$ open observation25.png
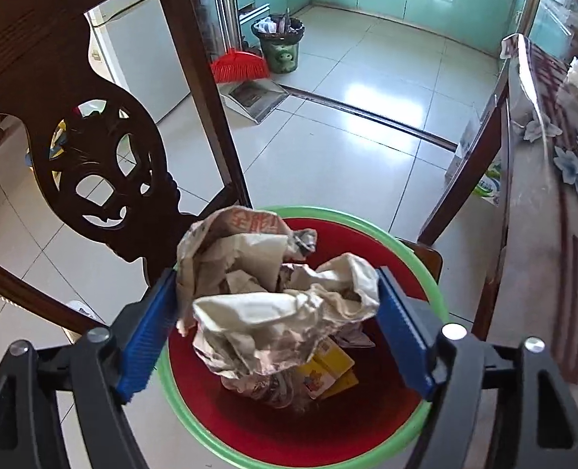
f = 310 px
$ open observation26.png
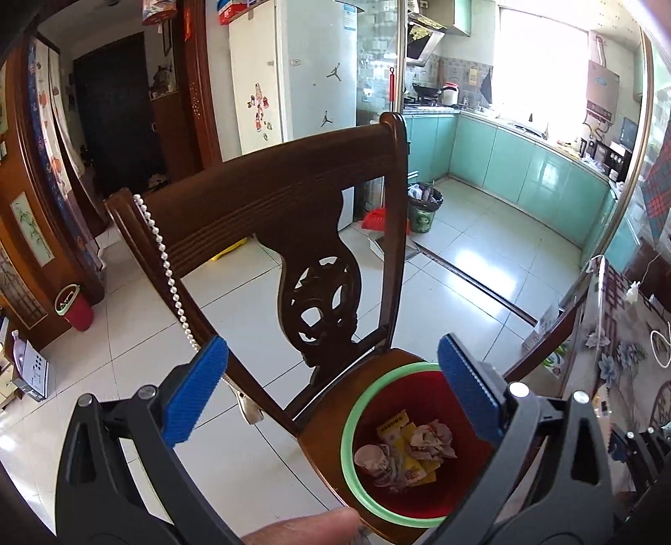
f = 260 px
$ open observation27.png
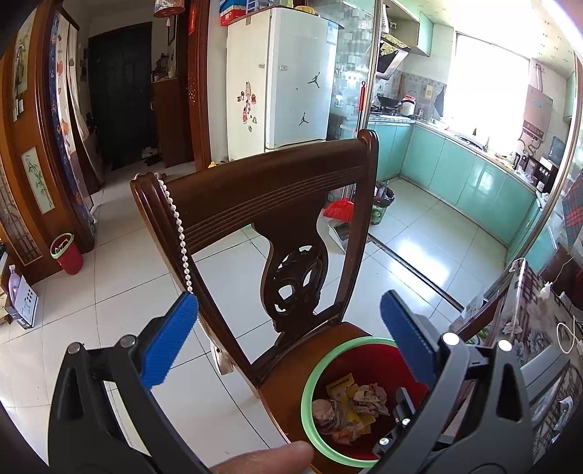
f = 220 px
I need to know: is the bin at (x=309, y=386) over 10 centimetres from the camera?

yep

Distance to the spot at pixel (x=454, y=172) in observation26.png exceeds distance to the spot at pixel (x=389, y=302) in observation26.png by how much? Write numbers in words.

one hundred ninety-two centimetres

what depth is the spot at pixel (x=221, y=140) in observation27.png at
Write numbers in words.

one hundred fifty-seven centimetres

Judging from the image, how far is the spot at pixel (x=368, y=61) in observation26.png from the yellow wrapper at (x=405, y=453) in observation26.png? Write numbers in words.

one hundred seventy centimetres

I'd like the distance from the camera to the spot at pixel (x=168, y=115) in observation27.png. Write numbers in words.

two hundred three centimetres

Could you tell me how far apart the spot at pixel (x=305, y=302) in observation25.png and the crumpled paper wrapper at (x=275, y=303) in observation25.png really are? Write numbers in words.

one centimetre

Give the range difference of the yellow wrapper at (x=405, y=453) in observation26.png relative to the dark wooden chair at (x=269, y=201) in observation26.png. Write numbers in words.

nine centimetres

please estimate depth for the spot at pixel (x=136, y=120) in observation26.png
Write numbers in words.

two hundred three centimetres

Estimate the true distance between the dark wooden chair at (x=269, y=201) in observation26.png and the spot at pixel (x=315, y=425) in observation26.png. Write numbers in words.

forty-five centimetres

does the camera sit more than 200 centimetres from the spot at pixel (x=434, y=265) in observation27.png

nope

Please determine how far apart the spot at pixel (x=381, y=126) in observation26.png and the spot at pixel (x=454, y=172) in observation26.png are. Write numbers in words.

two hundred fifty-six centimetres

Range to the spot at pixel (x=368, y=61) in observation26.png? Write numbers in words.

one hundred fourteen centimetres

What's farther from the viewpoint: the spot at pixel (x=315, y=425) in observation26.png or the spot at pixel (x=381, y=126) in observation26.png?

the spot at pixel (x=315, y=425) in observation26.png

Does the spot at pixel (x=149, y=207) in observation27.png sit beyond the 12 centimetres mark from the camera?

yep

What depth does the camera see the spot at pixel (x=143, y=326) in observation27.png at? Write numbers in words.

ninety-four centimetres

